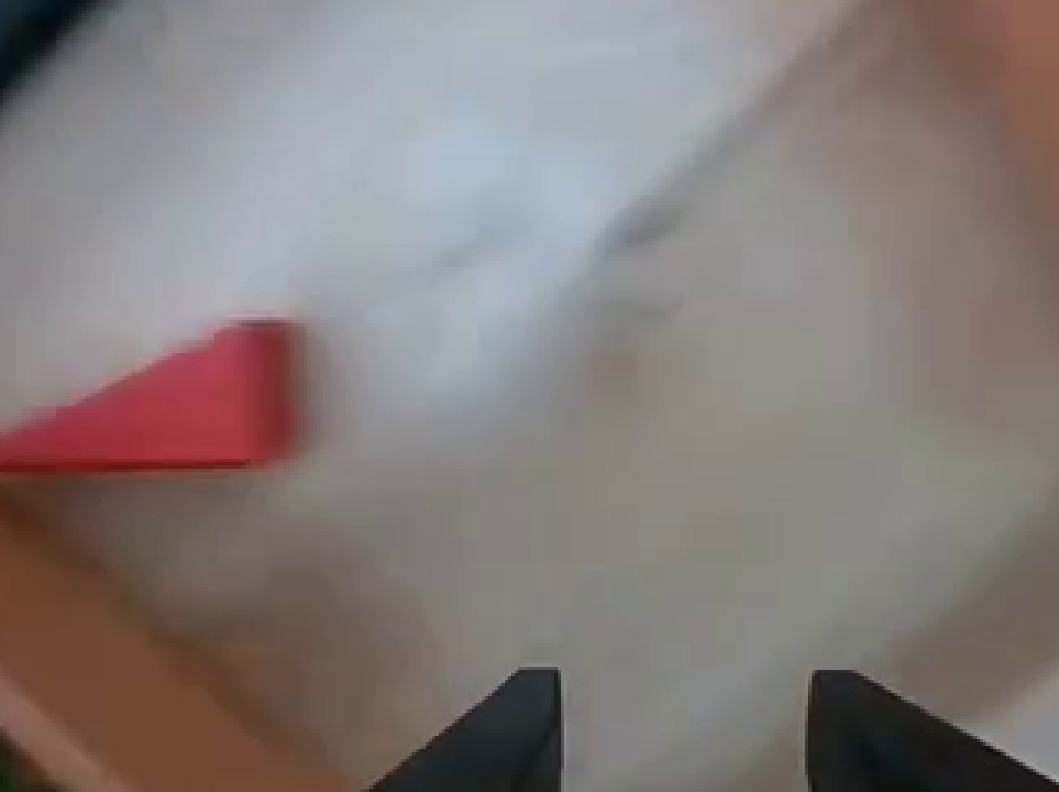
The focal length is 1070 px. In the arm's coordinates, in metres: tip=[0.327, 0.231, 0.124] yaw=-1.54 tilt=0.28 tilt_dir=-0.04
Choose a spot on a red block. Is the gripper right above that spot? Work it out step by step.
Red block: pixel (199, 414)
Going straight down, the gripper lands at: (634, 587)
Gap right in the picture ≈ -0.077 m
Gap up in the picture ≈ 0.035 m
Picture right, in the arm's axes = (cos(yaw), sin(yaw)) = (cos(-1.54), sin(-1.54)) = (0.031, -1.000)
Picture up, in the arm's axes = (-sin(yaw), cos(yaw)) = (1.000, 0.031)
Move = gap right · picture right + gap up · picture up = -0.077 · (0.031, -1.000) + 0.035 · (1.000, 0.031) = (0.033, 0.078) m
Target = tip + move = (0.327, 0.231) + (0.033, 0.078) = (0.360, 0.309) m
Length of the move = √(0.033² + 0.078²) = 0.085 m
Lined up (within 0.02 m)? 0.085 ≥ 0.02, so no
